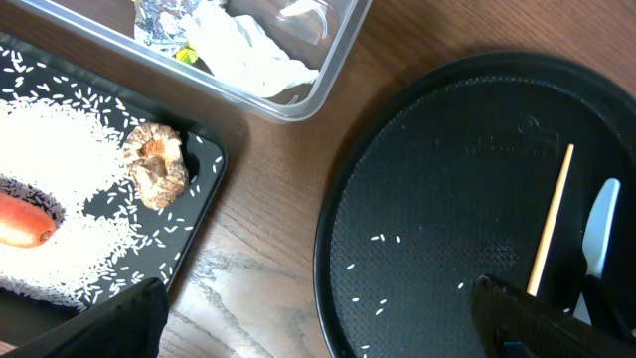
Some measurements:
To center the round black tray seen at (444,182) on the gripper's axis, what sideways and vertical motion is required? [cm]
right by 11.0 cm, then down by 5.6 cm
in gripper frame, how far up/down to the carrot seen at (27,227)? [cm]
down by 5.8 cm
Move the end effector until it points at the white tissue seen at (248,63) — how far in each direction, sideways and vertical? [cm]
left by 5.4 cm, then up by 4.4 cm
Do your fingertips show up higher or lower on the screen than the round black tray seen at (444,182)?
lower
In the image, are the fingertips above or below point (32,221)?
below
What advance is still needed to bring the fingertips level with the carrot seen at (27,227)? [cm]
11.8 cm
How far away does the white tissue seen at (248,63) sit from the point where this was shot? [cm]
24.4 cm
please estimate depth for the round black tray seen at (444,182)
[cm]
28.6 cm
